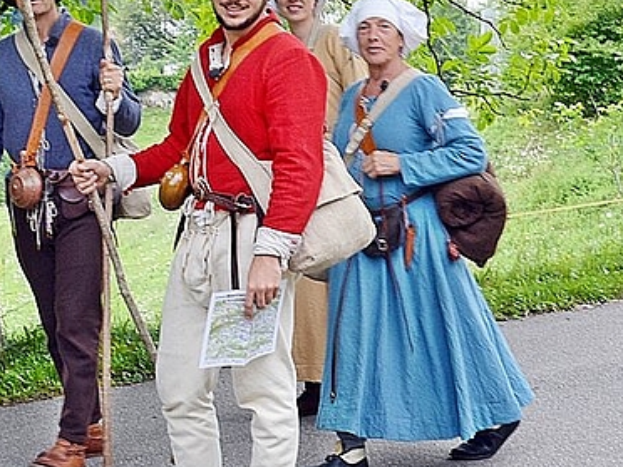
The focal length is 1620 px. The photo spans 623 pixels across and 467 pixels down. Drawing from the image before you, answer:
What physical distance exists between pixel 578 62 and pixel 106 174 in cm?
4038

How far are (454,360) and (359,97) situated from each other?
111cm

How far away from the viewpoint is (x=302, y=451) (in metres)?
6.68

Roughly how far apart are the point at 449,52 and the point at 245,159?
8.39 m

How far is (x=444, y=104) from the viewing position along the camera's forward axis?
253 inches

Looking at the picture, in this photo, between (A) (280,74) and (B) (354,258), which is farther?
(B) (354,258)

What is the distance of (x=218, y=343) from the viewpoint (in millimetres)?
4957

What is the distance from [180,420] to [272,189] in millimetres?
808

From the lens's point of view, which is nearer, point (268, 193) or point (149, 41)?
point (268, 193)

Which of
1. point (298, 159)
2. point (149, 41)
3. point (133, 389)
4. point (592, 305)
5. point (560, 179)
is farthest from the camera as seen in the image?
point (560, 179)

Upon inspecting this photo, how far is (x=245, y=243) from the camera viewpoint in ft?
16.5

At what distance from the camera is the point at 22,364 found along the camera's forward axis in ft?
27.4

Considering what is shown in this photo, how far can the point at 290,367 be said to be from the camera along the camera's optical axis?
5.16 meters

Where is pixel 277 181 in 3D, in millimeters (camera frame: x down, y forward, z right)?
(-157, 4923, -104)

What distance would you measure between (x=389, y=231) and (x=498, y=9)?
8.60 meters

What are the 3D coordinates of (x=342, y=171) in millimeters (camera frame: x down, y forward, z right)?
(-201, 5286, 100)

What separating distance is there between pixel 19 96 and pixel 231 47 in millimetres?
1489

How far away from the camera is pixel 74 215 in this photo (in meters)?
6.26

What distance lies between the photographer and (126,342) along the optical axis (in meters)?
9.00

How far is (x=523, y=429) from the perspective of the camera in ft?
23.1

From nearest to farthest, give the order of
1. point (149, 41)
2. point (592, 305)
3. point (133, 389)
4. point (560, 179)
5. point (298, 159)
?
point (298, 159) < point (133, 389) < point (592, 305) < point (149, 41) < point (560, 179)

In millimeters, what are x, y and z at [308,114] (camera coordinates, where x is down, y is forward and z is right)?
(-363, 4953, -8)

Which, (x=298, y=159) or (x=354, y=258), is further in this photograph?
(x=354, y=258)
